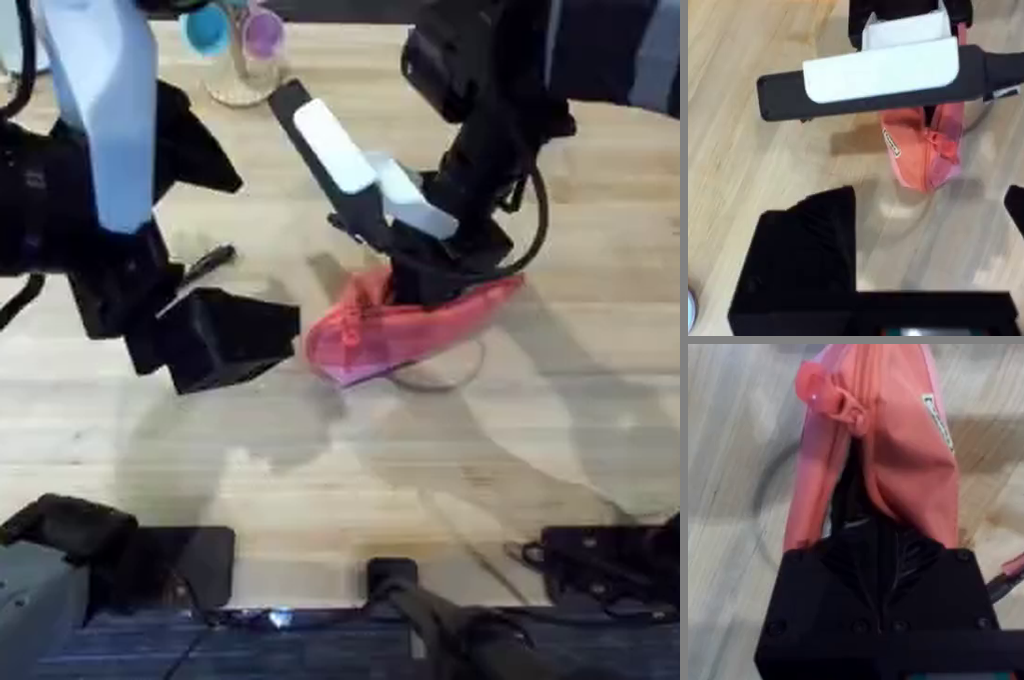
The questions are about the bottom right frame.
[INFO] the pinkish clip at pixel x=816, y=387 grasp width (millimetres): 17
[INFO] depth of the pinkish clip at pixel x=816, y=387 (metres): 0.170
